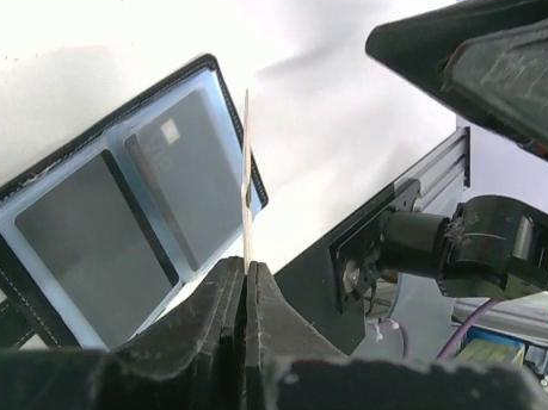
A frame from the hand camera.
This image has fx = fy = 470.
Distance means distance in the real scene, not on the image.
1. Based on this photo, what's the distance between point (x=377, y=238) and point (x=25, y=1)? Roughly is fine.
~36 cm
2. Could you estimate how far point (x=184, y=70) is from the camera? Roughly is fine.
~25 cm
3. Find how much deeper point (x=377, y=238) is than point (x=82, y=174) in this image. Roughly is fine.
~26 cm
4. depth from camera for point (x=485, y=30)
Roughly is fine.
~22 cm
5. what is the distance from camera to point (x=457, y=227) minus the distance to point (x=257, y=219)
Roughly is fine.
~10 cm
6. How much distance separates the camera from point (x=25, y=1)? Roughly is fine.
~18 cm
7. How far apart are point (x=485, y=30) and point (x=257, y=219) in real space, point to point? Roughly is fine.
~17 cm
